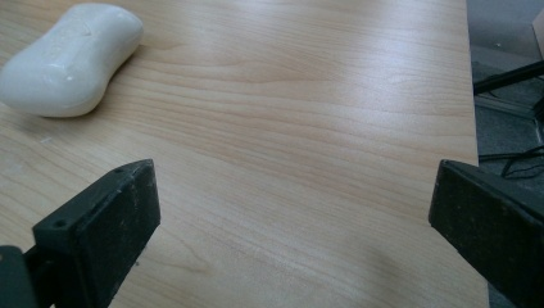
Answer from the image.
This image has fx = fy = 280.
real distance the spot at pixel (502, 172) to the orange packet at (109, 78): not visible
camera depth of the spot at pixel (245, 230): 5 inches
